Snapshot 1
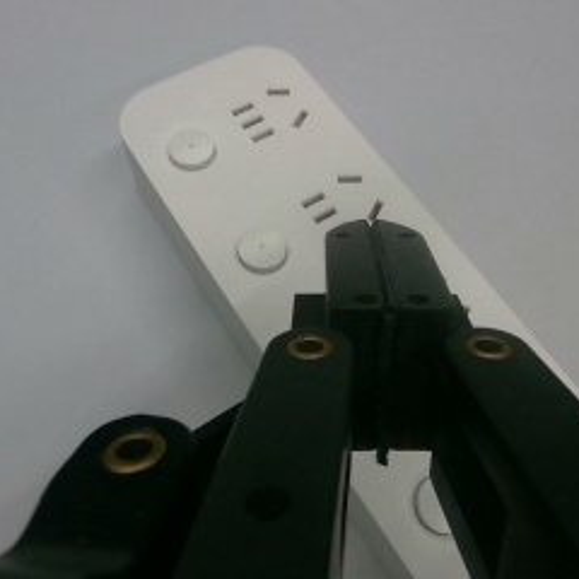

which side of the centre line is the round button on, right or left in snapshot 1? left
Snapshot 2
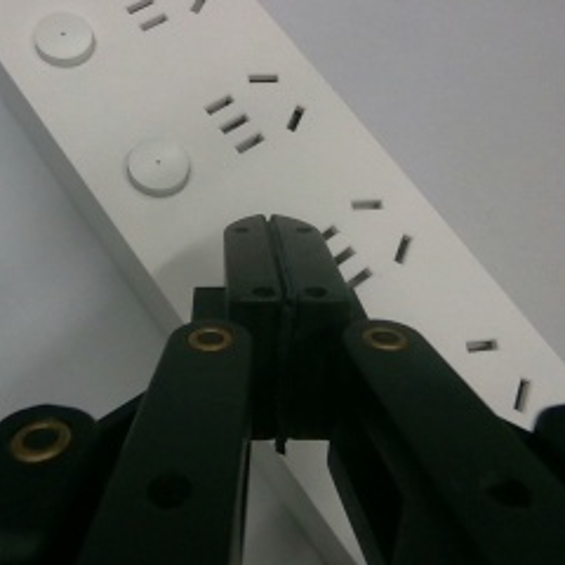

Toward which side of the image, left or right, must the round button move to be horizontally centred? right
